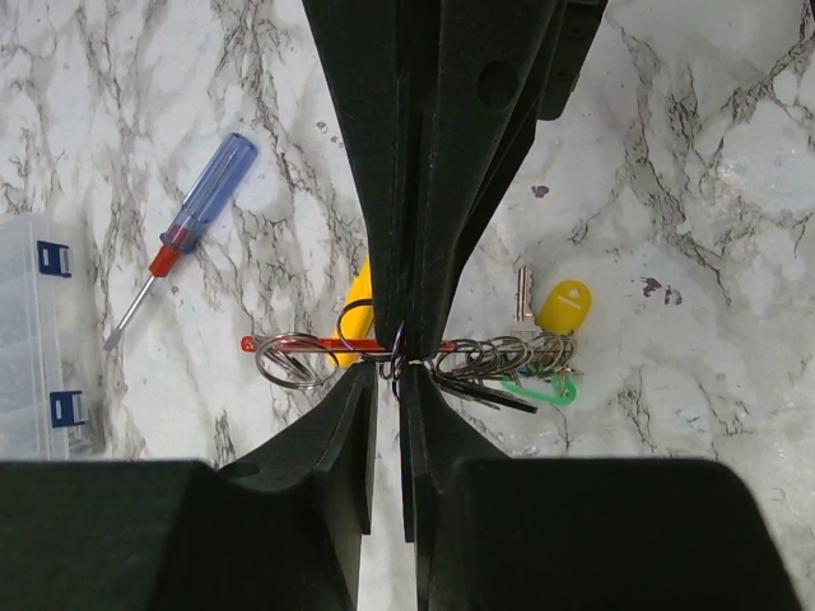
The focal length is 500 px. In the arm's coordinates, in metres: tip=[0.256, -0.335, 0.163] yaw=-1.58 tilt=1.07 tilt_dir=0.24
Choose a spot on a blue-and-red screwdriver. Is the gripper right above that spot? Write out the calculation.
Blue-and-red screwdriver: pixel (208, 197)
Going straight down, the gripper lands at: (502, 379)
Offset right in the image ≈ -0.207 m
Offset up in the image ≈ 0.130 m
Image right, in the arm's axes = (cos(yaw), sin(yaw)) = (cos(-1.58), sin(-1.58)) = (-0.009, -1.000)
Image up, in the arm's axes = (-sin(yaw), cos(yaw)) = (1.000, -0.009)
Move = offset right × image right + offset up × image up = -0.207 × (-0.009, -1.000) + 0.130 × (1.000, -0.009) = (0.132, 0.206) m
New position = tip + move = (0.256, -0.335) + (0.132, 0.206) = (0.388, -0.129) m
Length of the move = √(0.132² + 0.206²) = 0.245 m
Lined up (within 0.02 m)? 0.245 ≥ 0.02, so no
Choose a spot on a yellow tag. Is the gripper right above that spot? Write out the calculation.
Yellow tag: pixel (567, 306)
Going straight down, the gripper lands at: (502, 379)
Offset right in the image ≈ 0.036 m
Offset up in the image ≈ 0.039 m
Image right, in the arm's axes = (cos(yaw), sin(yaw)) = (cos(-1.58), sin(-1.58)) = (-0.009, -1.000)
Image up, in the arm's axes = (-sin(yaw), cos(yaw)) = (1.000, -0.009)
Move = offset right × image right + offset up × image up = 0.036 × (-0.009, -1.000) + 0.039 × (1.000, -0.009) = (0.039, -0.036) m
New position = tip + move = (0.256, -0.335) + (0.039, -0.036) = (0.295, -0.371) m
Length of the move = √(0.039² + (-0.036)²) = 0.053 m
Lined up (within 0.02 m)? 0.053 ≥ 0.02, so no
